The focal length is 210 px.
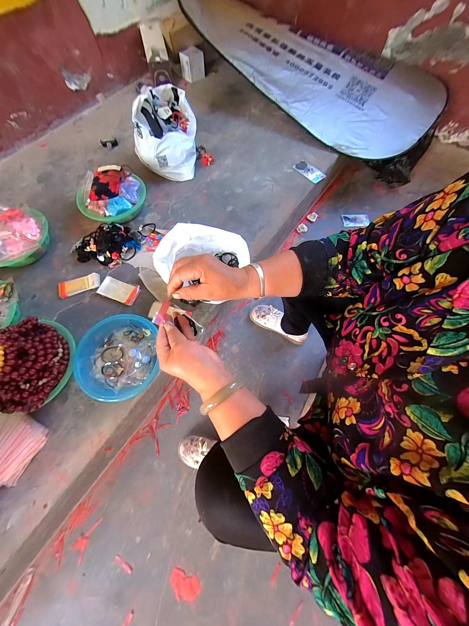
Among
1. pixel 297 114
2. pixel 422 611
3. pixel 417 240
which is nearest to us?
pixel 422 611

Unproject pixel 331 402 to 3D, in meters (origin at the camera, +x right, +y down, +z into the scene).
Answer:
(0.143, 0.132, 0.305)

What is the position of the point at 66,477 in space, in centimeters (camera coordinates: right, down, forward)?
(-41.8, 40.8, 51.6)

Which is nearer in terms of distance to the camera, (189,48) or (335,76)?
(335,76)

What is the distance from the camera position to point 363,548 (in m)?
0.174

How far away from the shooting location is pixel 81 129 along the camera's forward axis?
1.048m

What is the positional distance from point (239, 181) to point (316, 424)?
935 millimetres

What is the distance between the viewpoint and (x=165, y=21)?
1093 millimetres

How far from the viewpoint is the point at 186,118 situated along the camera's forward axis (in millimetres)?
887

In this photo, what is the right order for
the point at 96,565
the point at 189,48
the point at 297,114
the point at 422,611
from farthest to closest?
the point at 189,48
the point at 297,114
the point at 96,565
the point at 422,611

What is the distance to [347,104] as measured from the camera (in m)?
1.008

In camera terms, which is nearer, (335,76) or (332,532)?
(332,532)

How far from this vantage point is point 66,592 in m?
0.578

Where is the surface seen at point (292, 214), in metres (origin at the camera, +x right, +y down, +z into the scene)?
(0.232, -0.397, 0.834)

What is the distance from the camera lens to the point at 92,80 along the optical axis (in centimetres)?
107.5

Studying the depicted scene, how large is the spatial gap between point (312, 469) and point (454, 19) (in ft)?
6.422

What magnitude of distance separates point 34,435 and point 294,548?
63.8 cm

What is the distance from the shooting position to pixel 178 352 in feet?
0.935

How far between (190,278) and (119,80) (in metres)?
1.602

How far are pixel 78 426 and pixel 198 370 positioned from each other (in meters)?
0.513

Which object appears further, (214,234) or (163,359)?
(214,234)

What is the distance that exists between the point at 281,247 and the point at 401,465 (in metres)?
0.953

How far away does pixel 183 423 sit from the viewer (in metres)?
0.738
